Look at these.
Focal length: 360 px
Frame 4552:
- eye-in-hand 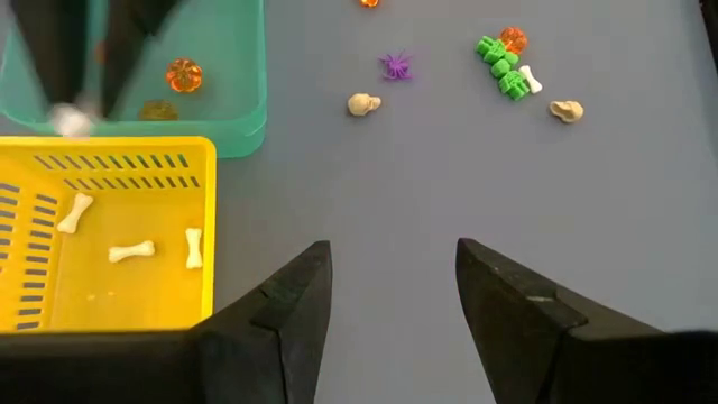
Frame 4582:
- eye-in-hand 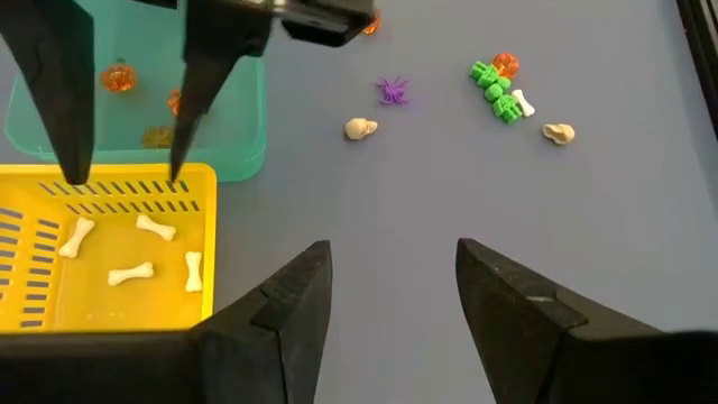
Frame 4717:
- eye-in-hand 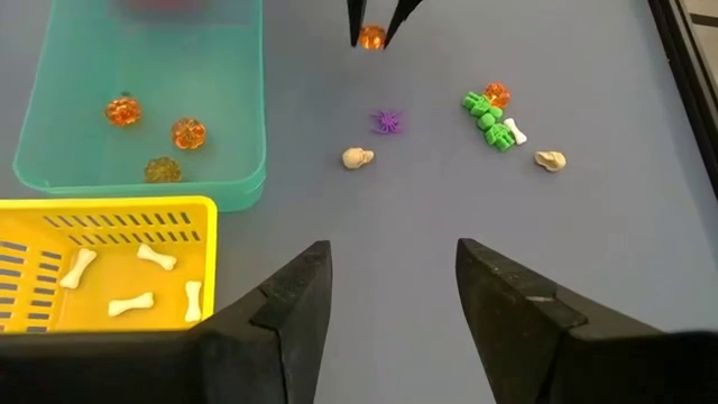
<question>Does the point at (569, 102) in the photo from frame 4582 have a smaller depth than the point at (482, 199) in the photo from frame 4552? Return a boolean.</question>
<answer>False</answer>
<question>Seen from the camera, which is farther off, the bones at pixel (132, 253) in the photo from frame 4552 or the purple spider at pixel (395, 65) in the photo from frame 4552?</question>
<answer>The purple spider</answer>
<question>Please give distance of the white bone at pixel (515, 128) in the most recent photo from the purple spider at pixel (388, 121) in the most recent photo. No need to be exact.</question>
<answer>112 millimetres</answer>
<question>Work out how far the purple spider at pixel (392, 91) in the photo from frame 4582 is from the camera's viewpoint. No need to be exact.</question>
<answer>293 millimetres</answer>
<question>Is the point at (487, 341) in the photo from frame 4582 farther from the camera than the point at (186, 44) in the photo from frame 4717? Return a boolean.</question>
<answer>False</answer>
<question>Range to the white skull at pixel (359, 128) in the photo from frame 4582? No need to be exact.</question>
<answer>269 millimetres</answer>
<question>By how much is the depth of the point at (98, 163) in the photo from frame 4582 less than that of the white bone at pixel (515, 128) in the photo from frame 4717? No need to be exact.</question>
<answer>127 millimetres</answer>
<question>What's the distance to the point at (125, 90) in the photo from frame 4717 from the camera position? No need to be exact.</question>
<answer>283 millimetres</answer>
